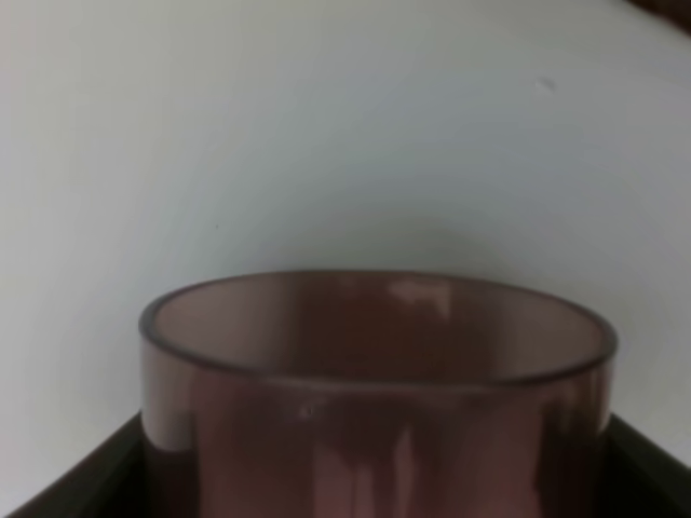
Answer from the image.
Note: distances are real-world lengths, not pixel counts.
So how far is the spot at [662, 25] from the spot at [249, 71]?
8.7 cm

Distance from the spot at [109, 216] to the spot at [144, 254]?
1.0 cm

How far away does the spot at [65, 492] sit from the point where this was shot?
9.0 cm

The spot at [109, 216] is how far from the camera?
13.7 cm

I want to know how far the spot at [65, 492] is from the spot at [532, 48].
11.8 cm

